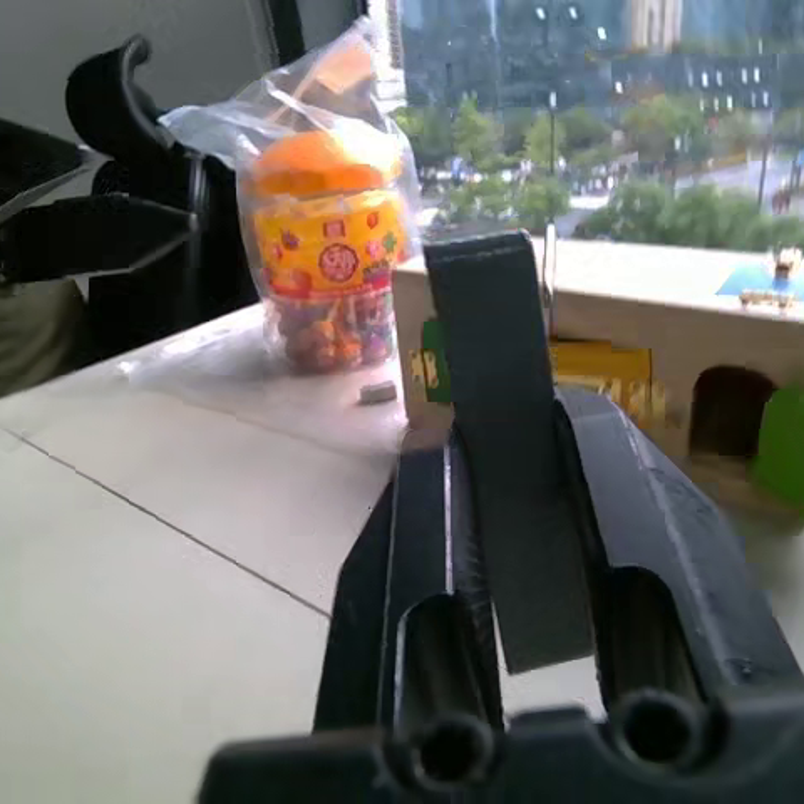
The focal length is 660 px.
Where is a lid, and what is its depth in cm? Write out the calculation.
Pixel: (347, 158)
Opposite edges: (254, 164), (399, 150)
Apparent size = √((399 − 254)² + (164 − 150)²) = 146 px
Real size ≈ 12.4 cm
Depth = focal length × real size / apparent size = 660 × 12.4 / 146 = 56.1 cm
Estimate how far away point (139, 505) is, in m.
0.444
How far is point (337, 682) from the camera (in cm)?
6.5
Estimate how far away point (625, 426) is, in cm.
8.6
